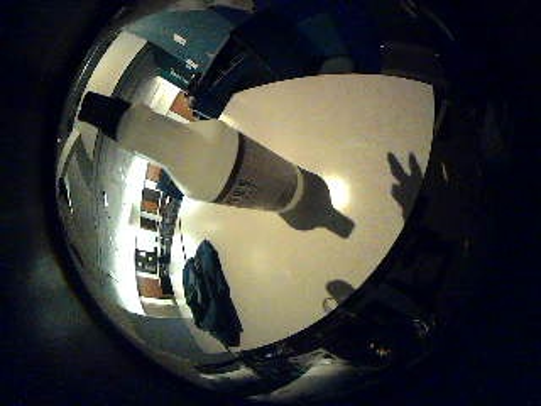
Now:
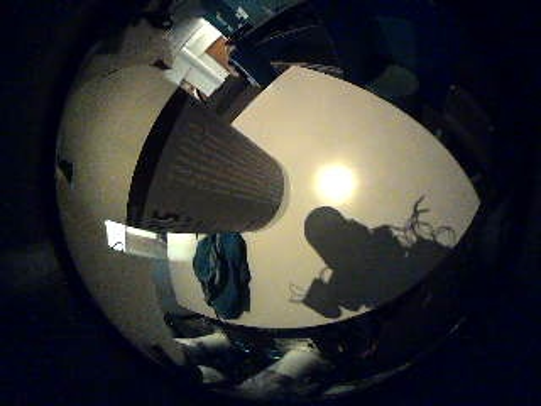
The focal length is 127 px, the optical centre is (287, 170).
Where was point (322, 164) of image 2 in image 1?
hidden
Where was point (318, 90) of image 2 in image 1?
[250, 100]
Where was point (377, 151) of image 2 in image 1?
[293, 113]
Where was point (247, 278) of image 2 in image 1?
[225, 289]
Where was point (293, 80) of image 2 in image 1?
[234, 103]
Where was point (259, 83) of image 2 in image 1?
hidden
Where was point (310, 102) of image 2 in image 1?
[244, 112]
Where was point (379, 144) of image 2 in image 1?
[293, 108]
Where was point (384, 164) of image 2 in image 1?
[301, 118]
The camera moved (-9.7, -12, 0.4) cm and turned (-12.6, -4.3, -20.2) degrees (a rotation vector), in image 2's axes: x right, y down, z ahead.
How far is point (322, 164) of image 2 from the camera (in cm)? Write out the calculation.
In image 1: hidden, so can't triangulate
Depth ≈ 27.5 cm
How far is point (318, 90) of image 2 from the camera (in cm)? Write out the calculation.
In image 1: (250, 100)
Lens distortion: too large to triangulate
Depth ≈ 36.6 cm
